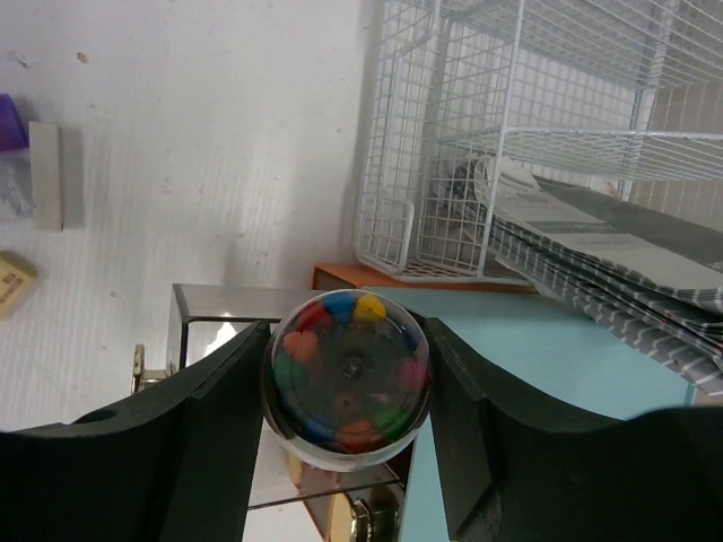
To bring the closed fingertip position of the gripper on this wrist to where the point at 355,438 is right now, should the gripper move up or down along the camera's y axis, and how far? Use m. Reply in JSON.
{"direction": "down", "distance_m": 0.024}

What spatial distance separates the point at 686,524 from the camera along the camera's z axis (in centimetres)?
3.4

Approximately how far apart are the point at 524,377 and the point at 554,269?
0.216 ft

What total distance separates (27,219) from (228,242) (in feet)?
0.347

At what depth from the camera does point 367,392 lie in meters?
0.120

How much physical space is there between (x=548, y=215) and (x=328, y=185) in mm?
152

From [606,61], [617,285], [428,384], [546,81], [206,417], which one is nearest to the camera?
[206,417]

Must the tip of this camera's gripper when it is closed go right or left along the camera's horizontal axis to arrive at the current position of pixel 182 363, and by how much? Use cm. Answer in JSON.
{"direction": "left", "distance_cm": 5.5}

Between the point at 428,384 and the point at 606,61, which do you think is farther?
the point at 606,61

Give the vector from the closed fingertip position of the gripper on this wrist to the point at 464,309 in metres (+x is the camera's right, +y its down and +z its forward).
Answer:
(0.053, -0.002, 0.063)

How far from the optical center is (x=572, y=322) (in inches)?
8.97

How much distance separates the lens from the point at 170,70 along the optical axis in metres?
0.253

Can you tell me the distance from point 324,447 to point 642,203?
44.6cm

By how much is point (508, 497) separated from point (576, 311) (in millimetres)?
205

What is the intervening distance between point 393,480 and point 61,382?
198 mm

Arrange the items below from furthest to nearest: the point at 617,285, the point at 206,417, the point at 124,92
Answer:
1. the point at 124,92
2. the point at 617,285
3. the point at 206,417

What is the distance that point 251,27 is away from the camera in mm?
269

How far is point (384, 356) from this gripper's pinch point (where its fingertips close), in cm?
2.7

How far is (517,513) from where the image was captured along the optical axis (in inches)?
2.53

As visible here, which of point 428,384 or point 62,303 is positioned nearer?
point 428,384

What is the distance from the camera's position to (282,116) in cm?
28.7

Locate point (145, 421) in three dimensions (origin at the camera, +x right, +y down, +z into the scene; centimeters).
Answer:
(-3.5, 2.3, 7.0)

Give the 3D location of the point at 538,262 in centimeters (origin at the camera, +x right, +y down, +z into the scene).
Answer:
(10.0, -0.7, 25.6)

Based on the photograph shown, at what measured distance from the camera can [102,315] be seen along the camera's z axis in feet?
0.851

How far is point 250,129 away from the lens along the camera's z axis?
279 millimetres

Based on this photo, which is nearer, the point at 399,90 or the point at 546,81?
the point at 399,90

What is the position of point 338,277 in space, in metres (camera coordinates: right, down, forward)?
(-0.016, 0.002, 0.277)
